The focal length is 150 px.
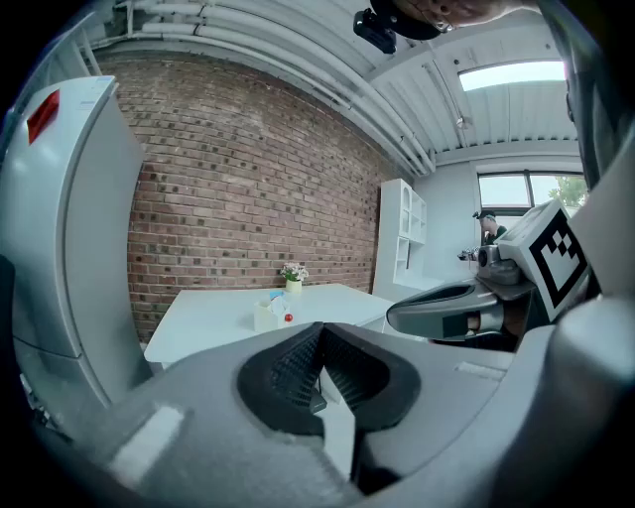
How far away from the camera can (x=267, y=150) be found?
901mm

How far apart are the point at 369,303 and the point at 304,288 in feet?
1.59

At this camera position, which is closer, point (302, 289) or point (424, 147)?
point (302, 289)

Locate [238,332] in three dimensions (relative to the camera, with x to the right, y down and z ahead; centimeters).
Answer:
(-27.7, 28.0, 44.2)

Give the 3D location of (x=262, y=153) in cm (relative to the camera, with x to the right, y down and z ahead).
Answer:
(-39.0, -67.5, 88.5)

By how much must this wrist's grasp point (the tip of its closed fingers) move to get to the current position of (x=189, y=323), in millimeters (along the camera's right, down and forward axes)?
(-479, 209, 299)

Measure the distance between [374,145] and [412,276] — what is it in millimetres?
1823

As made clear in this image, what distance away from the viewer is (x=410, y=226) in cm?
155.7

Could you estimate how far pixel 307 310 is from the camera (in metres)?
0.72

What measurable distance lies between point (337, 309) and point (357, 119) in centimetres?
191.6

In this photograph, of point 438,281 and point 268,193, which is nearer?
point 268,193

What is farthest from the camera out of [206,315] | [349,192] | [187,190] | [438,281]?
[438,281]

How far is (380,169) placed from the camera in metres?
1.71

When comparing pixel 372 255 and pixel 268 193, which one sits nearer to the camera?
pixel 268 193

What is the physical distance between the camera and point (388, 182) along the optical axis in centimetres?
155.1

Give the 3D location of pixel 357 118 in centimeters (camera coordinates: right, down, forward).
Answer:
(42.9, -149.1, 132.3)

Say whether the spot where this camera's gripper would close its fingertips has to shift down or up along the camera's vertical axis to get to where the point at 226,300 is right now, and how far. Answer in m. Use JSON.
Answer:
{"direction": "down", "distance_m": 0.200}

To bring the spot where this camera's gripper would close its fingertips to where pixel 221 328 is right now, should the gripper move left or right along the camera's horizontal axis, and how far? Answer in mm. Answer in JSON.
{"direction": "left", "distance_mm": 352}

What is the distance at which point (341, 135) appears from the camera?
128.6cm

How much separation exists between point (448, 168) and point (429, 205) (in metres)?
0.76

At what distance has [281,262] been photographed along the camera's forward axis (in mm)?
1051

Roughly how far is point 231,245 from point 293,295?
49.4cm

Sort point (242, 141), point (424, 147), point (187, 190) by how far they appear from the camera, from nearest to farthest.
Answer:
point (187, 190)
point (242, 141)
point (424, 147)

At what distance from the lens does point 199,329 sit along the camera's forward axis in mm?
399

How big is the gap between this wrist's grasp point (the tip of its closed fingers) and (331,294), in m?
0.95

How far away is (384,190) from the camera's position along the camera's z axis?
159.3cm

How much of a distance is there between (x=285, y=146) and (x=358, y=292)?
4.099ft
